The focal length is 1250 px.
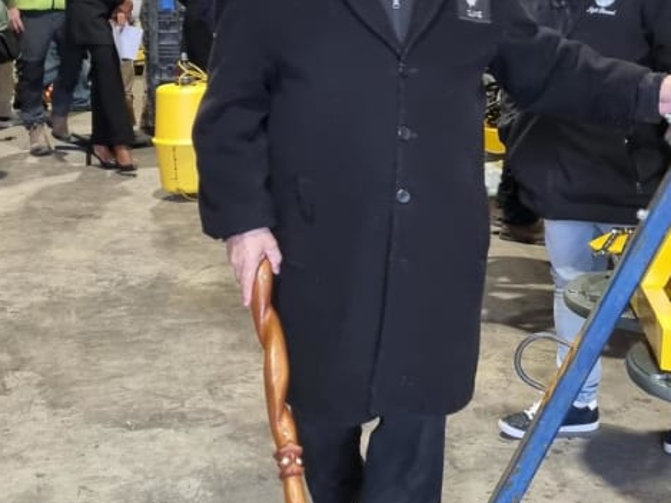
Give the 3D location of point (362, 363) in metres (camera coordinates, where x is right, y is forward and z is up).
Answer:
(0.05, 2.35, -0.21)

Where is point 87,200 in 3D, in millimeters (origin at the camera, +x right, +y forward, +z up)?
(-1298, 6655, 271)

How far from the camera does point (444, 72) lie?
7.48 feet

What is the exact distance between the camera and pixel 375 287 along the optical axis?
2.31 meters

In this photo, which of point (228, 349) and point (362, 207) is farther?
point (228, 349)

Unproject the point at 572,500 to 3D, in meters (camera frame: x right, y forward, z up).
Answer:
(0.61, 3.21, -0.64)

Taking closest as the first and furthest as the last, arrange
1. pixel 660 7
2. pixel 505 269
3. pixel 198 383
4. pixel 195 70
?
pixel 660 7 → pixel 198 383 → pixel 505 269 → pixel 195 70

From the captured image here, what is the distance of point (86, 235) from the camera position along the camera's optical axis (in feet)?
19.5

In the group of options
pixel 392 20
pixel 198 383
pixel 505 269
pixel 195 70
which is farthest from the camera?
pixel 195 70

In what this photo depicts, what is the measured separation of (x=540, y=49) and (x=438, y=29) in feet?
1.03

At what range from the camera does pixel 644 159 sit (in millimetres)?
3260

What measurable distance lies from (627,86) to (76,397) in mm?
2201

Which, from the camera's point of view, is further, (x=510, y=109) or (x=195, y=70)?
(x=195, y=70)

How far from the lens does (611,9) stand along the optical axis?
3.21 metres

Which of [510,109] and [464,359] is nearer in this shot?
[464,359]

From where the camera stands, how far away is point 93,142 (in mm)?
7379

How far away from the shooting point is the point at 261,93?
2316 millimetres

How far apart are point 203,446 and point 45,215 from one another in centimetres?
303

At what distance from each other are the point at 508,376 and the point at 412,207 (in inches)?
74.6

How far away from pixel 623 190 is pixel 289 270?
124cm

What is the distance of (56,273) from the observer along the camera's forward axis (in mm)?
5329

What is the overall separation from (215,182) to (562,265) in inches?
56.6

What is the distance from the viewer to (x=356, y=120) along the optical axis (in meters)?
2.25
